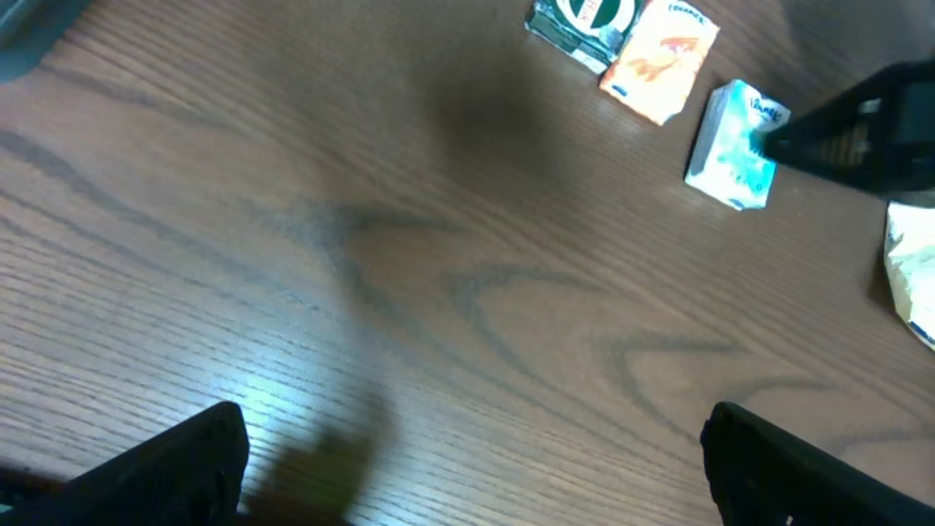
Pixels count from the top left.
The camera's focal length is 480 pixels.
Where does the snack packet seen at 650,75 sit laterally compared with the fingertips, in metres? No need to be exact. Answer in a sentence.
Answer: Measured left/right from the fingertips, the snack packet seen at 650,75 sits 0.12m right.
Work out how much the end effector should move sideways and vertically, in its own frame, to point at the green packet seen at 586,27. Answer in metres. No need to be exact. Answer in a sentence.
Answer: To line the gripper up with the green packet seen at 586,27 in its own frame, it should move 0.07m right and 0.08m up.
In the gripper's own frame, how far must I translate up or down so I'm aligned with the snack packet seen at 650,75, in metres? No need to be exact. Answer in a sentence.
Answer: The up/down move of the end effector in its own frame that lines it up with the snack packet seen at 650,75 is 0.05m up.
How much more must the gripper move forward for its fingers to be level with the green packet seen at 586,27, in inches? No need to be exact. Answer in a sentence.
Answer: Projected onto the approach axis, the distance from the fingertips to the green packet seen at 586,27 comes to 10in.
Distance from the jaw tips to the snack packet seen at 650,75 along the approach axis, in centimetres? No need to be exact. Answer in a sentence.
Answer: Along the tool axis, the snack packet seen at 650,75 sits beyond the tool tip by 25cm.
